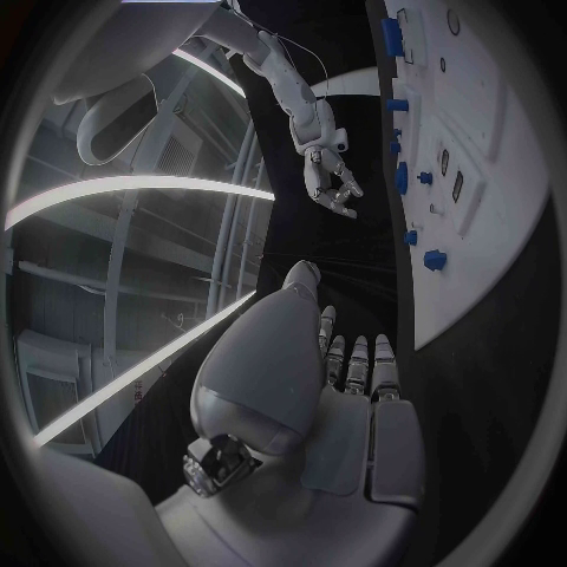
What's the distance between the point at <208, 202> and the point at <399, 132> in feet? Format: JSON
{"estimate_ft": 8.1}
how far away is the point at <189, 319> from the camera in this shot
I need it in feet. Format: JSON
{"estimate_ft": 6.9}
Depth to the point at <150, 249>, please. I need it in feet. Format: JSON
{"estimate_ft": 4.8}
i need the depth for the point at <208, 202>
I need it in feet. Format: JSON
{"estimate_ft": 7.0}
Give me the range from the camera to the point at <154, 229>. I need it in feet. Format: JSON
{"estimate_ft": 5.1}
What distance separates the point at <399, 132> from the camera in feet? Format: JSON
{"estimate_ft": 0.6}
